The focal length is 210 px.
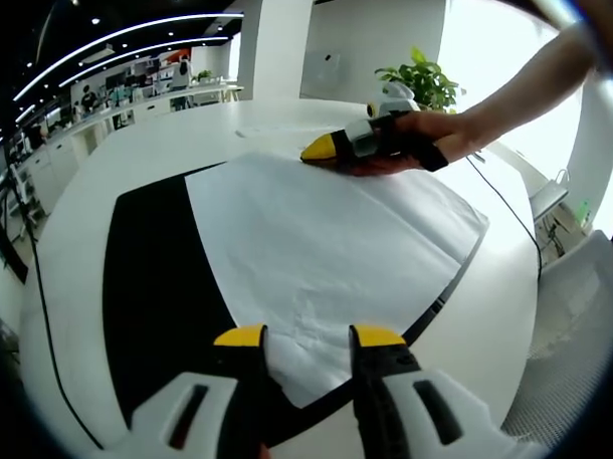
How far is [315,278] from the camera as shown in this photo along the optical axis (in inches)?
6.12

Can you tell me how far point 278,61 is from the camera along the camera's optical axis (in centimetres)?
212.3

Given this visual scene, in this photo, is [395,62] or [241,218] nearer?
[241,218]

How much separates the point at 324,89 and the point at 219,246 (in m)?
3.502

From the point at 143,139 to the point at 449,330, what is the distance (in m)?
0.705

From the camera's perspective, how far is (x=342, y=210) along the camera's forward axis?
0.218 m

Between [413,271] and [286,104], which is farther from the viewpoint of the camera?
[286,104]

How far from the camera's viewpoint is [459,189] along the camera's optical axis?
0.344m

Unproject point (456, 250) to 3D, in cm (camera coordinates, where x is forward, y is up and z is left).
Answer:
(18.6, -2.3, -16.2)

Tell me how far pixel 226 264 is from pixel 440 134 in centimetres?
28.5

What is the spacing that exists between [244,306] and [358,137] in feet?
0.742

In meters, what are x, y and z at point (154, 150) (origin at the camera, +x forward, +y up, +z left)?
(0.342, 0.168, 0.324)

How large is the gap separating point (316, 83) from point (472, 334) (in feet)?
12.100

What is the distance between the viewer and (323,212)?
21.4 centimetres

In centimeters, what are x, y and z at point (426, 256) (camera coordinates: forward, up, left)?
(17.7, -2.6, -11.4)

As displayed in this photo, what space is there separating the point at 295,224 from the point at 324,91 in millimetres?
3465

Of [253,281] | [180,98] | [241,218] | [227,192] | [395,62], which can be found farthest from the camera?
[180,98]

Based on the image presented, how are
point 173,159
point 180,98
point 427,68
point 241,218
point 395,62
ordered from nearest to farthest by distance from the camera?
point 241,218 → point 173,159 → point 427,68 → point 395,62 → point 180,98

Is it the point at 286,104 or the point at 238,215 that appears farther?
the point at 286,104

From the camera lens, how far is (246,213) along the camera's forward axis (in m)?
0.207

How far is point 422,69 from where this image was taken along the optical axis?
1.863 ft

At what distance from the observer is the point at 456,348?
0.116m

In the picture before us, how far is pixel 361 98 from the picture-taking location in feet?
8.178
